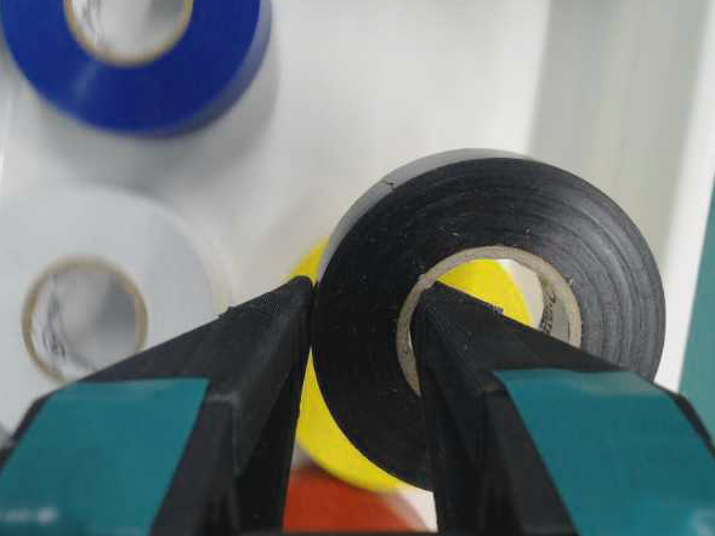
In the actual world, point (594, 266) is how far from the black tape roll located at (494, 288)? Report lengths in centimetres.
6.9 centimetres.
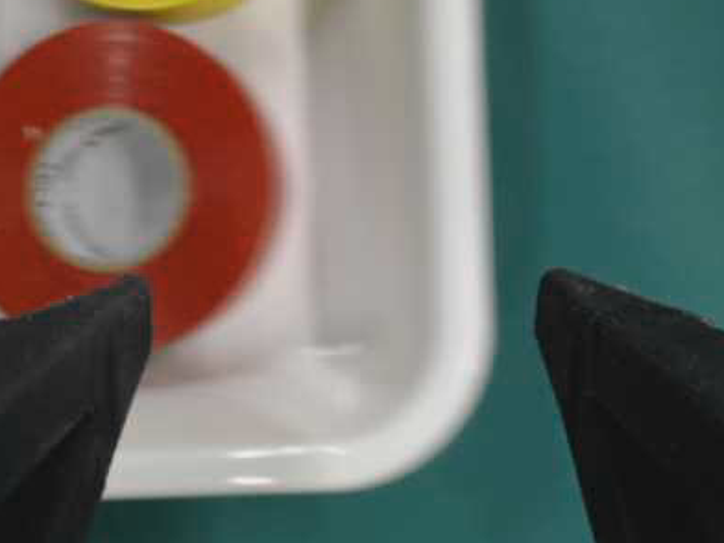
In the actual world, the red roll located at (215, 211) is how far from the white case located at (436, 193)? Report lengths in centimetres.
5.3 centimetres.
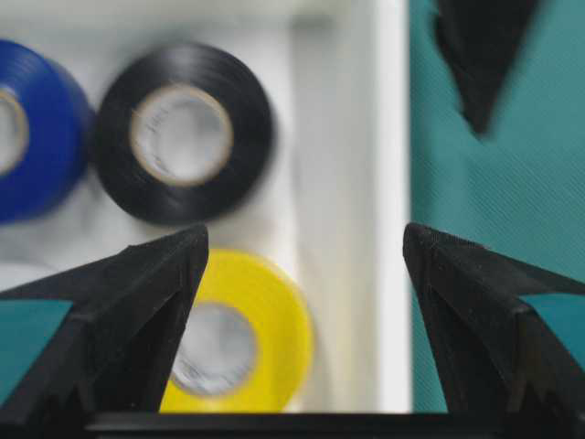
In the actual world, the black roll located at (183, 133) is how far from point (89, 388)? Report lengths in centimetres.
15.2 centimetres.
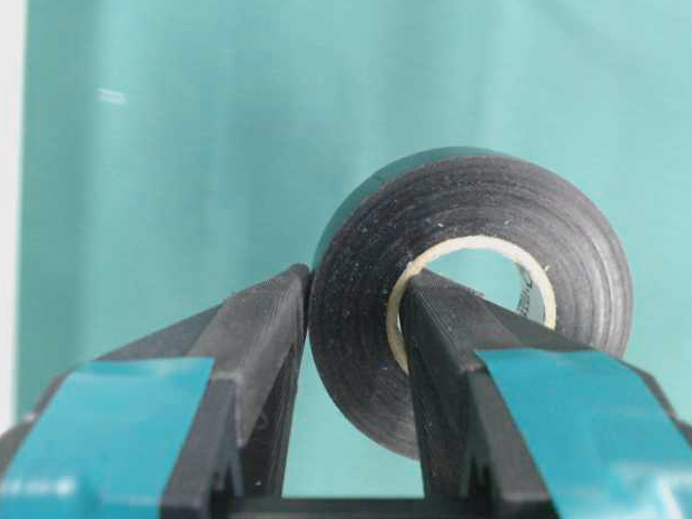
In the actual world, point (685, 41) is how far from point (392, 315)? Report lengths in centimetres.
16.7 centimetres.
